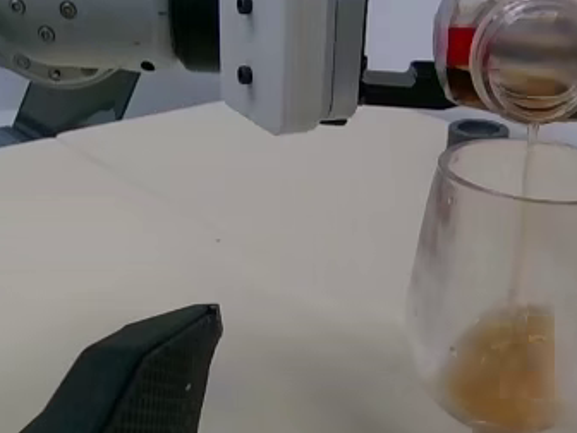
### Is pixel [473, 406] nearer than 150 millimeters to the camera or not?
No

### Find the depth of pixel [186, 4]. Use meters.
About 0.246 meters

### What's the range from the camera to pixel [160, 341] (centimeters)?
About 8.2 centimeters

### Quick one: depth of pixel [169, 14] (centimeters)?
About 24.9 centimeters

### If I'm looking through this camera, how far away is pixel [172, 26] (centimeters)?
About 25.1 centimeters

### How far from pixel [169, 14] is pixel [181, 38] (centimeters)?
About 0.9 centimeters

